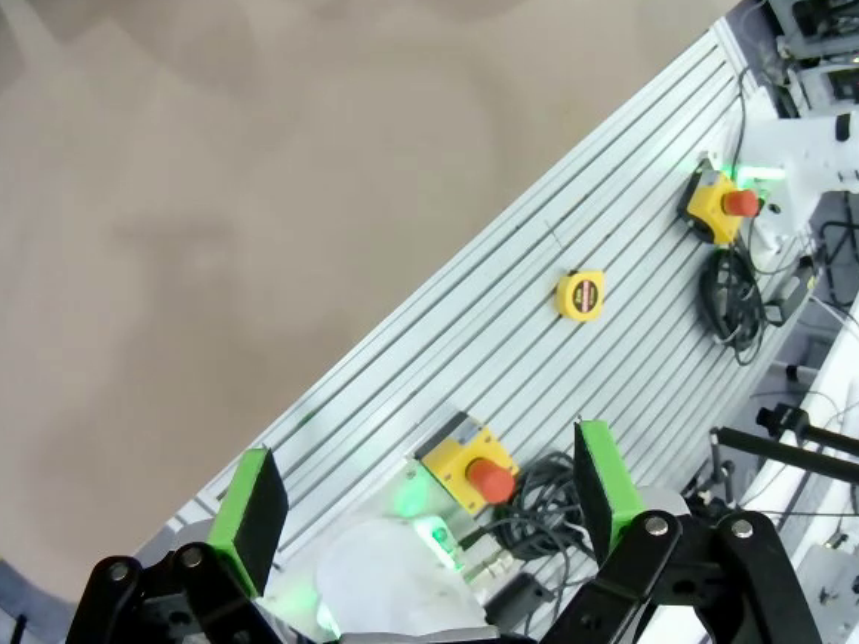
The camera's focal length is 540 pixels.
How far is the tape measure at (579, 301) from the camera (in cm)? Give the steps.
Actual size ≈ 5.7 cm
Edges: (579, 271), (579, 320)
Size in the image = 320 − 271 = 49 px
Depth = focal length × actual size / size in the image = 540 × 5.7 / 49 = 62.8 cm
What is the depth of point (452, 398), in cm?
58.7
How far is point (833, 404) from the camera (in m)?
0.778
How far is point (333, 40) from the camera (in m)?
0.357
